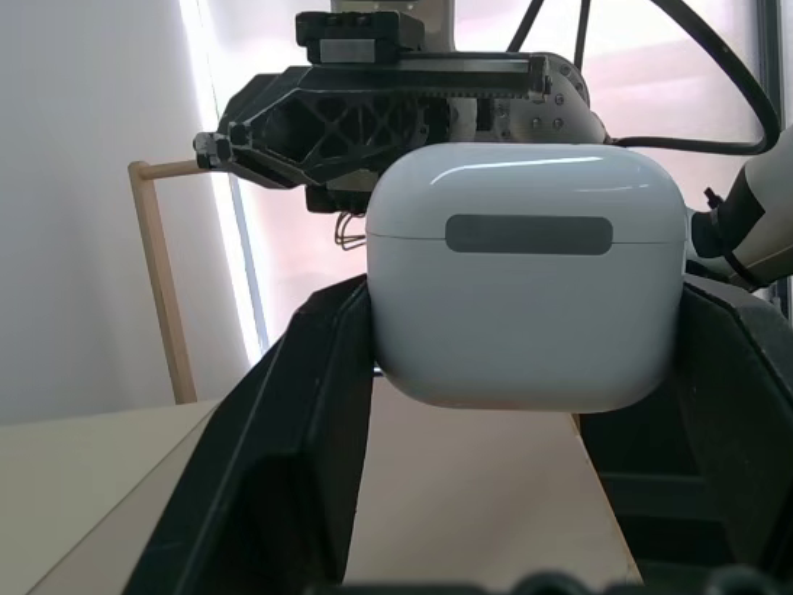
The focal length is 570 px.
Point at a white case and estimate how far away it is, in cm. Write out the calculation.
Location: (526, 261)
Edges: (369, 275), (682, 280)
Span in pixels = √((682 - 369)² + (280 - 275)²) = 313 px
True span ≈ 4.9 cm
Depth = focal length × true span / span in pixels = 570 × 4.9 / 313 = 8.9 cm
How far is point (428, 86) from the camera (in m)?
0.15
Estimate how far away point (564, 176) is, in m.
0.09
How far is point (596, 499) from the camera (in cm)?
38.3
